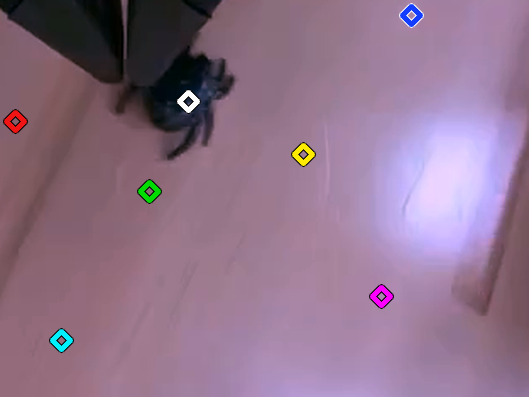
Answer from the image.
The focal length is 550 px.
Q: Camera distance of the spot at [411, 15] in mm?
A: Approx. 187 millimeters.
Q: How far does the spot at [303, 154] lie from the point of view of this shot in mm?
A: Approx. 162 millimeters.
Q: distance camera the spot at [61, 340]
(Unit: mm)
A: Approx. 122 millimeters.
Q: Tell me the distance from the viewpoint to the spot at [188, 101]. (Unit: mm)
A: Approx. 132 millimeters.
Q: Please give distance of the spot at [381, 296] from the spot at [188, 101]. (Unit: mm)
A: Approx. 91 millimeters.
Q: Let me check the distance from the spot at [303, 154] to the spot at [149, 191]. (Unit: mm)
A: Approx. 49 millimeters.
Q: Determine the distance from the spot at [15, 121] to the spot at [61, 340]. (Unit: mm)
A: Approx. 51 millimeters.
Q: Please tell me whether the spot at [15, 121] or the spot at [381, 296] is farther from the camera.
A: The spot at [381, 296].
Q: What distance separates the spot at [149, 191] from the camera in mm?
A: Approx. 134 millimeters.
